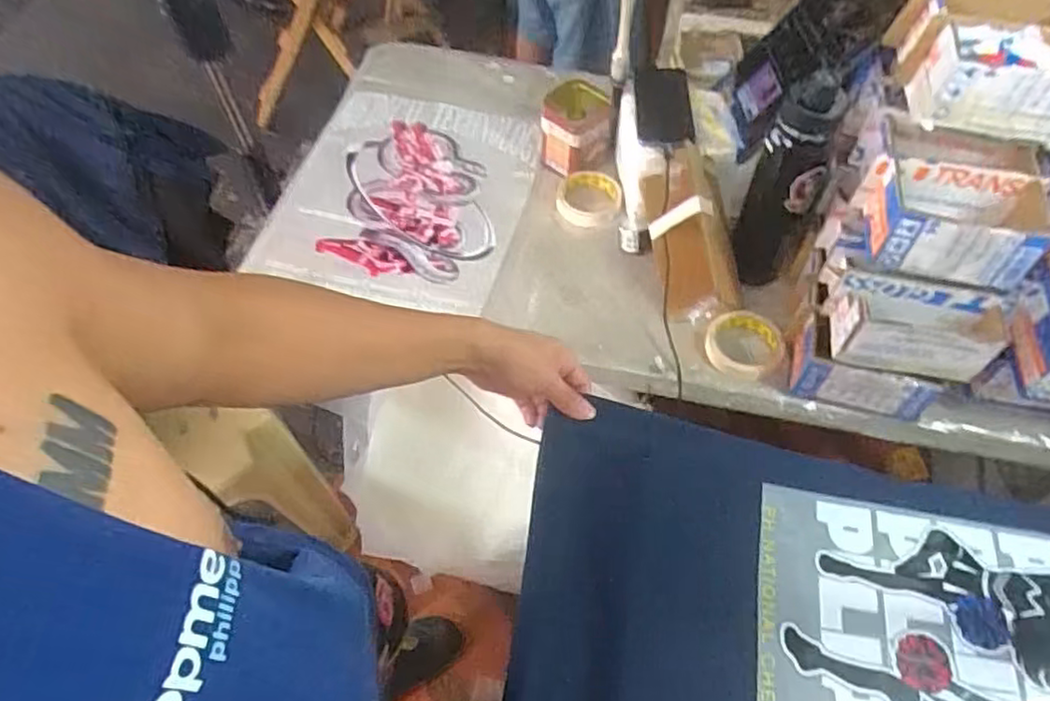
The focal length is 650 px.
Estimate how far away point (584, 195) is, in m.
0.94
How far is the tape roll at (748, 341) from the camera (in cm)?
81.3
